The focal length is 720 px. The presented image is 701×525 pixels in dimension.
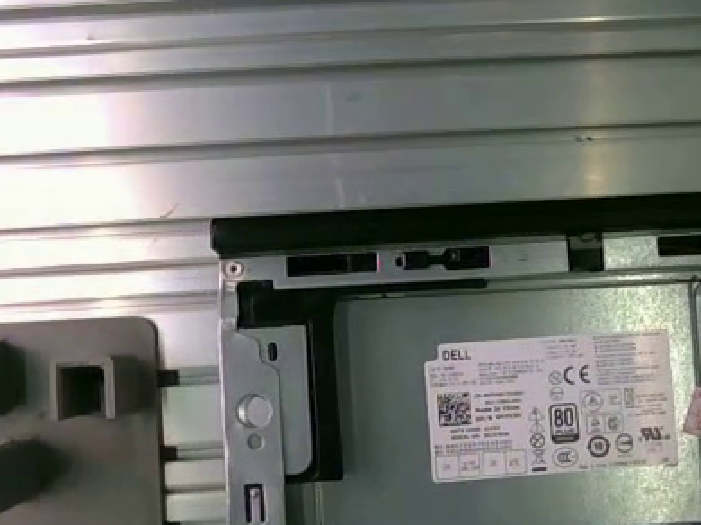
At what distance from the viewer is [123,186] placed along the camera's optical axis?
1.266 feet

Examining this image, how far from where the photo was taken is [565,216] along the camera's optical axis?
0.22 meters

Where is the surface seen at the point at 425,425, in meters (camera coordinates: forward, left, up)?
(0.218, -0.023, -0.050)

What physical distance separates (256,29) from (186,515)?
263 mm

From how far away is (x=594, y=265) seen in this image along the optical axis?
0.710ft

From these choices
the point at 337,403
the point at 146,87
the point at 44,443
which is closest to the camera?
the point at 337,403

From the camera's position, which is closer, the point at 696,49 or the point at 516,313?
the point at 516,313

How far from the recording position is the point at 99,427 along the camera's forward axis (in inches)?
14.31

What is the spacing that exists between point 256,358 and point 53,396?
0.17m

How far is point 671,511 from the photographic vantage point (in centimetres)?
21.6

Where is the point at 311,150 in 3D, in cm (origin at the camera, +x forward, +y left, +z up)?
(39.1, 2.1, 6.0)

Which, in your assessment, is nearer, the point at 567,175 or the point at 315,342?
the point at 315,342

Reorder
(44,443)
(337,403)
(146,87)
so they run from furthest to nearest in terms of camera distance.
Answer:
(146,87)
(44,443)
(337,403)

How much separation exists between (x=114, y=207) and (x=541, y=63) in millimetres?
245

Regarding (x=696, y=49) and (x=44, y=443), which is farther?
(x=696, y=49)

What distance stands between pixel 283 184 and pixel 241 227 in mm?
181

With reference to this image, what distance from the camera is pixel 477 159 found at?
0.39 m

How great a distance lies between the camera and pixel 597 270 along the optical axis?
0.712 feet

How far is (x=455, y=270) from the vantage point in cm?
21.4

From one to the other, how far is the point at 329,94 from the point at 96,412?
208 millimetres

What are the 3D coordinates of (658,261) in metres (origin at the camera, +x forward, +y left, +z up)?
(0.217, -0.093, 0.000)

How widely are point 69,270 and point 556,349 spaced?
0.27 meters

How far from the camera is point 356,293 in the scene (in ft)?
0.72
